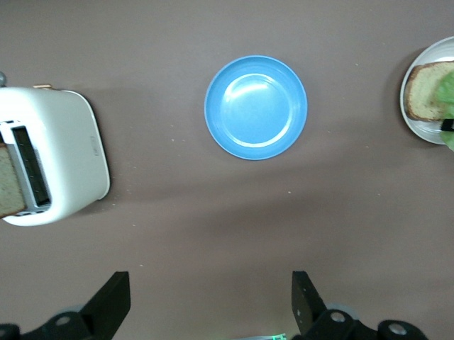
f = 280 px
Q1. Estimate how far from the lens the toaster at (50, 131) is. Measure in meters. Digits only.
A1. 0.425

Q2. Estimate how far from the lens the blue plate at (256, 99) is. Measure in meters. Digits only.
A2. 0.547

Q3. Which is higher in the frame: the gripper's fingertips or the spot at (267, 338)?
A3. the gripper's fingertips

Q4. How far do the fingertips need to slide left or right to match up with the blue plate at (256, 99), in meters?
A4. right: 0.064

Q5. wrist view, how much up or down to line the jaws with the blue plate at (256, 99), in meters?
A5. up: 0.174

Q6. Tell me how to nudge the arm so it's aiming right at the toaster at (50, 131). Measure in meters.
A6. left: 0.270, up: 0.104

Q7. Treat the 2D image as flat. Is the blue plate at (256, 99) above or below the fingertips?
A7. above

